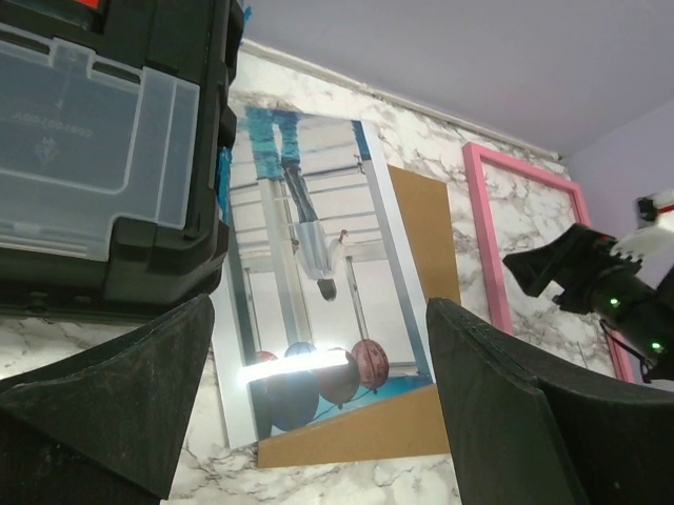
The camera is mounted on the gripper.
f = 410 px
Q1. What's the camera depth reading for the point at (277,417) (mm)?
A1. 428

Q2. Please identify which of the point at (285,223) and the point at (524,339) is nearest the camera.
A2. point at (285,223)

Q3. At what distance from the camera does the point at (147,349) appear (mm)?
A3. 98

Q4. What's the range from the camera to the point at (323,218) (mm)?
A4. 540

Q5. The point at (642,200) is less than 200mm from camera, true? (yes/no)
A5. no

